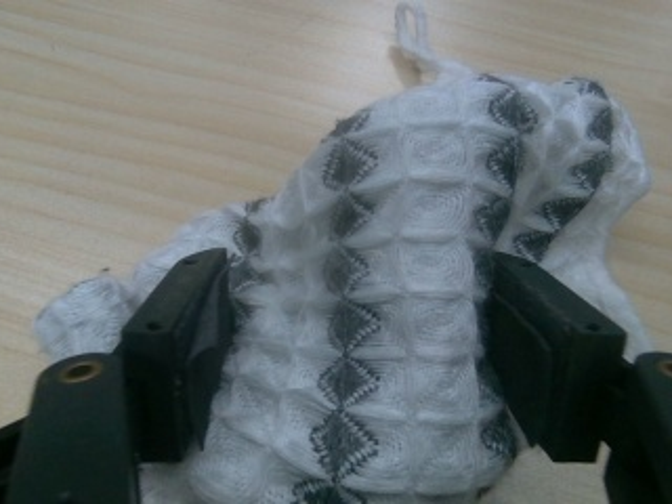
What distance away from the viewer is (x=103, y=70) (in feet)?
0.525

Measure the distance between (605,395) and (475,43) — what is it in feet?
0.511

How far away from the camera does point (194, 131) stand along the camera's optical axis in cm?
14.9

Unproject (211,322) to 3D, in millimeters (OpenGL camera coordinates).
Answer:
(-21, -12, -76)

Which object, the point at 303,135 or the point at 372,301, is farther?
the point at 303,135

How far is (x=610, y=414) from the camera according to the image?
0.064 m

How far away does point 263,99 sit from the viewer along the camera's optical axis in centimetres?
15.8

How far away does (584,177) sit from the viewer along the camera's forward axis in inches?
3.74

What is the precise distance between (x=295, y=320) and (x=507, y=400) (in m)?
0.039

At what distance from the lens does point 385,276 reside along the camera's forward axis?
0.247 ft

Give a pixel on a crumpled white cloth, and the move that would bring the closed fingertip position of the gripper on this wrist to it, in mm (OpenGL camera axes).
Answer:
(412, 284), offset (10, 1, 39)

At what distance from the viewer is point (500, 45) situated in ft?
0.597

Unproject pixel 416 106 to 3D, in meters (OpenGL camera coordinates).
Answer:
(0.014, 0.025, -0.080)

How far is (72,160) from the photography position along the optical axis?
5.49 inches

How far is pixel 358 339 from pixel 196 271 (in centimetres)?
3.1

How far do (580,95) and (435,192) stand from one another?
0.044 m

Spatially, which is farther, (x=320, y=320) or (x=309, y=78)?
(x=309, y=78)

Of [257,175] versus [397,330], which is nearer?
[397,330]
